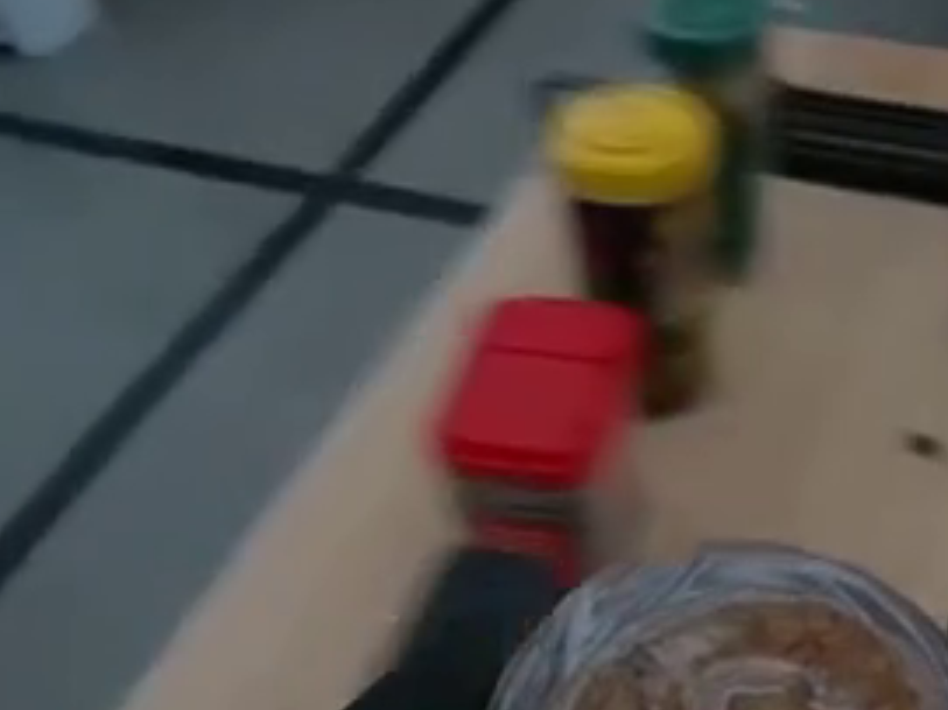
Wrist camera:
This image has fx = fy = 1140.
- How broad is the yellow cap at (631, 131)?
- Close to 4.8 cm.
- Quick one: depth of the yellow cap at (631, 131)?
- I'd say 33.0 cm.
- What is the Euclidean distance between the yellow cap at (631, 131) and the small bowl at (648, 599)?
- Close to 27.0 cm.
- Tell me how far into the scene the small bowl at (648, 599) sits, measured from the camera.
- 8.2 cm from the camera.
